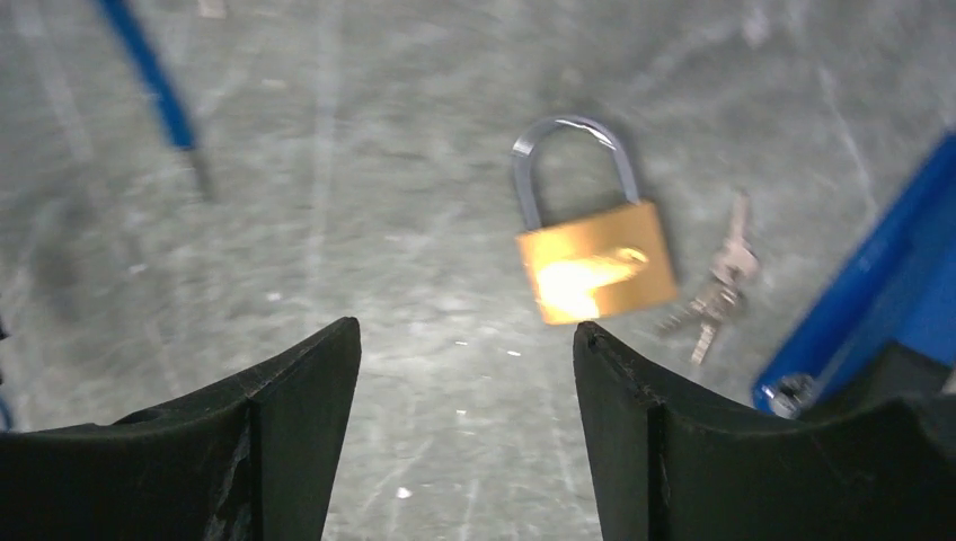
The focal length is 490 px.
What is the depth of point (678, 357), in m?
0.258
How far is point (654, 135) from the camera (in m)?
0.229
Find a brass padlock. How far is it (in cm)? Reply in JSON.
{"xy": [595, 258], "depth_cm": 23.7}
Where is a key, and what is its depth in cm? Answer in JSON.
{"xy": [735, 265], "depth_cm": 23.6}
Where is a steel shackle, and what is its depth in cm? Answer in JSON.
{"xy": [568, 121], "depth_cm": 23.5}
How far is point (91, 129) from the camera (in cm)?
31.7
